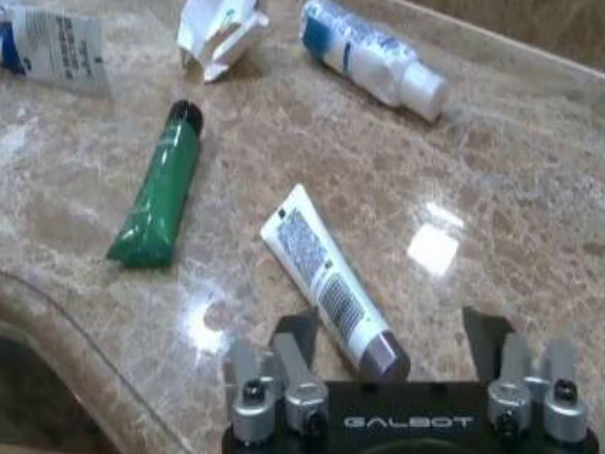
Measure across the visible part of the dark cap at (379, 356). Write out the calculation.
Physical size ≈ 2.1 cm
Edges: (362, 356), (406, 356)
Size in pixels = 406 - 362 = 44 px
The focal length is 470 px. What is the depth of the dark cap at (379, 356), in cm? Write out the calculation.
Distance = focal length · physical size / size in pixels = 470 · 2.1 / 44 = 22.4 cm
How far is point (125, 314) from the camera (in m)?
0.254
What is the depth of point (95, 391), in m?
0.237
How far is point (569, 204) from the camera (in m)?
0.303
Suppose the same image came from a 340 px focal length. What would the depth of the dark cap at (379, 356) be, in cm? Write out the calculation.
Distance = focal length · physical size / size in pixels = 340 · 2.1 / 44 = 16.2 cm
